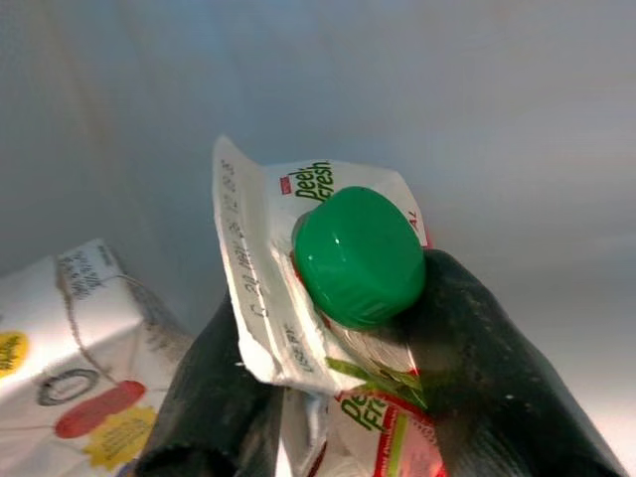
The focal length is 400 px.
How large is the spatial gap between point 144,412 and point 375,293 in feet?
0.23

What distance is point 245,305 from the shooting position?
0.06m

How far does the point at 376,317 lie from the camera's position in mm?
76

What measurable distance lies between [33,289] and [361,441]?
75mm

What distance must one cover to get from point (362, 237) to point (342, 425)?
0.122 ft

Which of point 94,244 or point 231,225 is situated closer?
point 231,225

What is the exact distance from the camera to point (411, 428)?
3.15 inches

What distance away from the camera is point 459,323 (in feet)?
0.22

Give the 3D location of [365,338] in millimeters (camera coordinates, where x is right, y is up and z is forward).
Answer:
(9, -21, 80)

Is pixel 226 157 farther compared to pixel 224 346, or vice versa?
pixel 226 157

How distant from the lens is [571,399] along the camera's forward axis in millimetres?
60

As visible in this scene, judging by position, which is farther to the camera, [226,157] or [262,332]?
[226,157]

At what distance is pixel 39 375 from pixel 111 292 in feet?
0.07

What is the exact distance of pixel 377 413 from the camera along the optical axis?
0.08 metres

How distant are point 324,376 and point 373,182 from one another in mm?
57

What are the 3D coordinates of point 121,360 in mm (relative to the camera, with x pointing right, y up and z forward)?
(-43, -27, 87)

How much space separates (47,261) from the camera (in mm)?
93

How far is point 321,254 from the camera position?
0.243ft

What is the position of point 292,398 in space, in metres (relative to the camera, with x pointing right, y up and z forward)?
(-0.005, -0.030, 0.074)

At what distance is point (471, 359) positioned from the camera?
6.2 cm

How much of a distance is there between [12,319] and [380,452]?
0.08 meters
